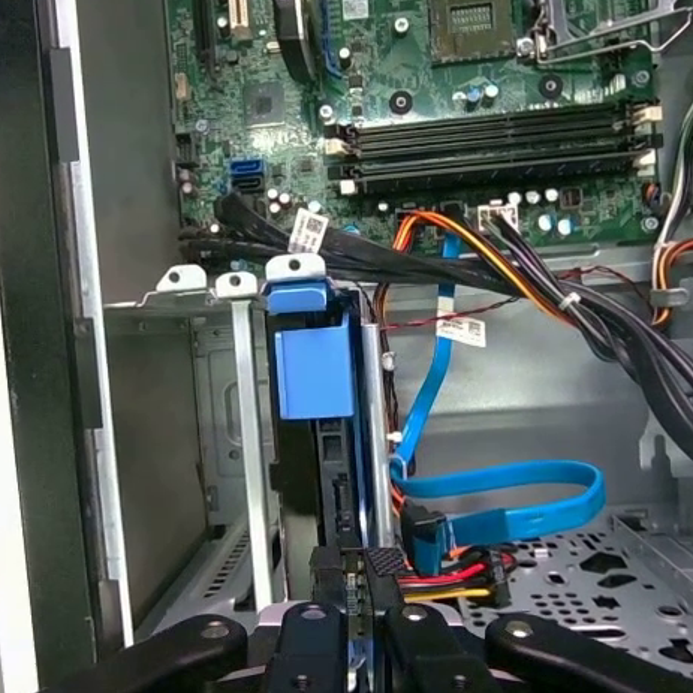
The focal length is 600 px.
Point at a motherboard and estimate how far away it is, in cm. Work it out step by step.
Location: (353, 101)
Edges: (175, 113), (656, 113)
Size in the image = 656 - 175 = 481 px
Real size ≈ 23.9 cm
Distance from the camera = focal length × real size / size in the image = 600 × 23.9 / 481 = 29.8 cm
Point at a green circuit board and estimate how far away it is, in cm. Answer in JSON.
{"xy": [240, 108], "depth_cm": 31.4}
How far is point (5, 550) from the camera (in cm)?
35.9
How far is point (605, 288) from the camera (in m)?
0.310
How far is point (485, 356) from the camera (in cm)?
32.5
